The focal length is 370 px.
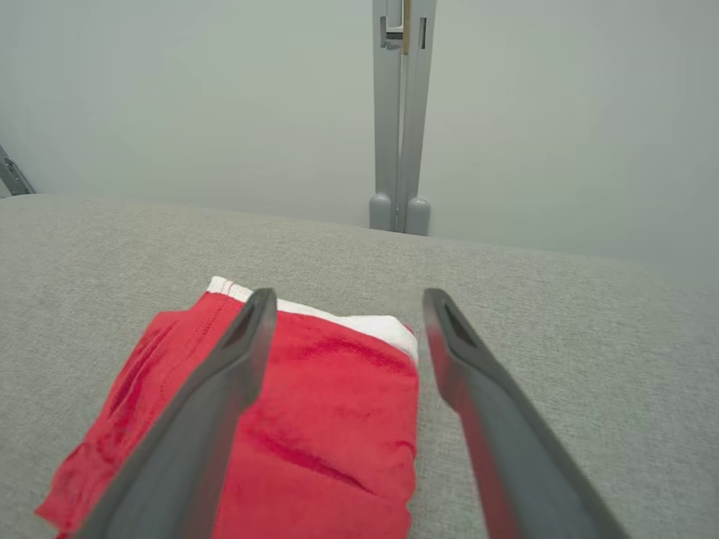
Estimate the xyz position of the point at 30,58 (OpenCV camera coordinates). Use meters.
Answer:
(-0.645, -0.416, 0.656)

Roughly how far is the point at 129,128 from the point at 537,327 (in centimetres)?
80.4

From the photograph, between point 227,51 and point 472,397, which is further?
point 227,51

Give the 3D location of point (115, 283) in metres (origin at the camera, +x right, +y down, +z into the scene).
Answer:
(-0.218, 0.012, 0.314)

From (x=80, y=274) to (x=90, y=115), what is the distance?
587 millimetres

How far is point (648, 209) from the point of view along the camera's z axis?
0.549 m

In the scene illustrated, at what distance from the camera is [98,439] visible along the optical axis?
16.8 centimetres

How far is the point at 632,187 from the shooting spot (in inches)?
21.05

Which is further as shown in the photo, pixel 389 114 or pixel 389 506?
pixel 389 114

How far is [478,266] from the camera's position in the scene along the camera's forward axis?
1.100 feet

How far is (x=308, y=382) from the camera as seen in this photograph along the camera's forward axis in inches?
7.44

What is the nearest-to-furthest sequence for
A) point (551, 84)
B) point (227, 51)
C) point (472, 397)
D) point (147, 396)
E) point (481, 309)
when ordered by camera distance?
point (472, 397)
point (147, 396)
point (481, 309)
point (551, 84)
point (227, 51)

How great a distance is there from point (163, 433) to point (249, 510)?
115mm

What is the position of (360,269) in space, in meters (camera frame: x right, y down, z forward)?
(0.001, 0.000, 0.329)

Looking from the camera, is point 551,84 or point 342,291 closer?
point 342,291

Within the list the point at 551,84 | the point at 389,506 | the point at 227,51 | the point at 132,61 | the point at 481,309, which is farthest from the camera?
the point at 132,61

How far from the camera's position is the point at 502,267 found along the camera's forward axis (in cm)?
33.4

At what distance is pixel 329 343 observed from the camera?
0.205 metres

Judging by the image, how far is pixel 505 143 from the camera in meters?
0.542

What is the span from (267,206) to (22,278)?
46.1 centimetres

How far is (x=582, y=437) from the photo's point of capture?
0.710 feet

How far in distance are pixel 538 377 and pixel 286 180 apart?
1.862 ft

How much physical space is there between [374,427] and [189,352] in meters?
0.108
